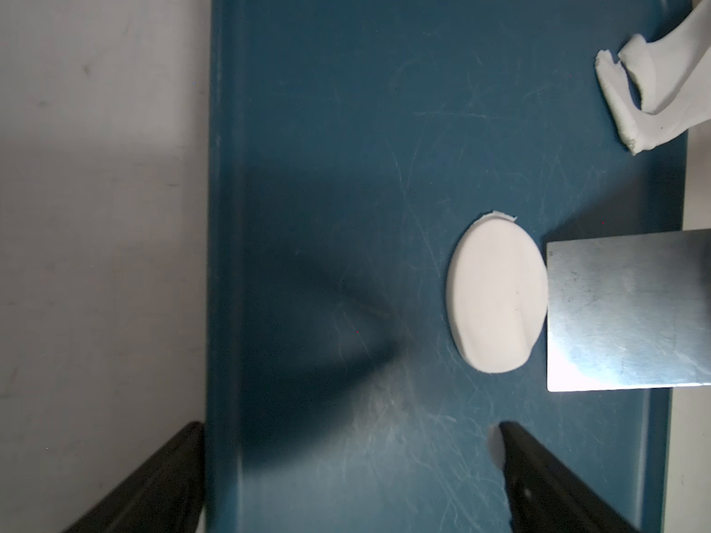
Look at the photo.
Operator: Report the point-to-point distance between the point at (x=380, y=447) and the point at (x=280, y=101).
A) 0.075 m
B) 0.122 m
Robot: B)
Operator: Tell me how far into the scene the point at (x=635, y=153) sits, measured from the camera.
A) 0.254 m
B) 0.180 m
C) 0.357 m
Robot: B)
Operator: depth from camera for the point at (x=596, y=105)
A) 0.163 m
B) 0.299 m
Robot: A)
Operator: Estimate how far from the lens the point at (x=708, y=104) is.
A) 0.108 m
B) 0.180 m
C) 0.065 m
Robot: B)
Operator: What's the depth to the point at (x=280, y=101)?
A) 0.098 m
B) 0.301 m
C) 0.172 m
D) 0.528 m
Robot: A)
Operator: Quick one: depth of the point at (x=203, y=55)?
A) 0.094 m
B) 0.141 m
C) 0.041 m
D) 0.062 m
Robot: A)
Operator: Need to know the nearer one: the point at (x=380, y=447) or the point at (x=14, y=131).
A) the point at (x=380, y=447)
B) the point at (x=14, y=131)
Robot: B)
